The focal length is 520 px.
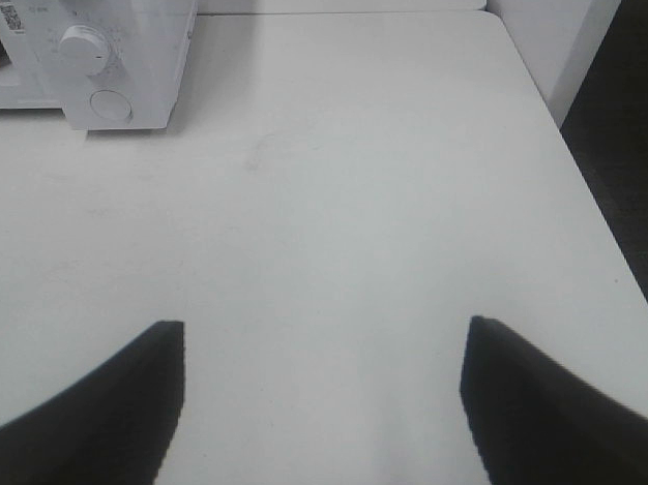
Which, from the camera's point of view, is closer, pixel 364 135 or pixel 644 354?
pixel 644 354

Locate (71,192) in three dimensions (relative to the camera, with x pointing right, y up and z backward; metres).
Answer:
(-0.231, 0.046, -0.476)

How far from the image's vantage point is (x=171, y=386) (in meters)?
0.109

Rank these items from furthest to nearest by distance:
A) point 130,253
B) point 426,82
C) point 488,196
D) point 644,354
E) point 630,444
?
1. point 426,82
2. point 488,196
3. point 130,253
4. point 644,354
5. point 630,444

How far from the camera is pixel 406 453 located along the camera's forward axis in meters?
0.337

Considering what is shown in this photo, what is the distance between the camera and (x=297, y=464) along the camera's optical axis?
1.094 ft

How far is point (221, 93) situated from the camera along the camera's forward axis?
56.7 cm

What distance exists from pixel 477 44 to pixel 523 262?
33.0 cm

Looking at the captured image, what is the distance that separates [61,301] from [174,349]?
0.343 m

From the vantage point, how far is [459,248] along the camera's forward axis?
438 mm

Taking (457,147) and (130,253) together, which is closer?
(130,253)

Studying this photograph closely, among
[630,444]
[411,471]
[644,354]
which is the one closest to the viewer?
[630,444]

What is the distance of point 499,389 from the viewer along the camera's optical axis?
10.2cm

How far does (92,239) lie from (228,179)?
128 mm

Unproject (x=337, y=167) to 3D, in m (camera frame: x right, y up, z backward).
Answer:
(0.014, 0.073, -0.498)

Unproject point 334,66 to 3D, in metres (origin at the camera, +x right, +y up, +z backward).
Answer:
(0.013, 0.207, -0.602)

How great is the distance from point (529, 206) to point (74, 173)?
0.425 m

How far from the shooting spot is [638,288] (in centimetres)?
41.7

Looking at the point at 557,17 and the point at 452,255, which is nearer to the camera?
the point at 452,255

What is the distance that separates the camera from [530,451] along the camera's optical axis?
9.1 cm

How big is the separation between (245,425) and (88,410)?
0.937 ft

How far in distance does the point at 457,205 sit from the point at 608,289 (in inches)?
5.39

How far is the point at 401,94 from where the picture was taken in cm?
57.2
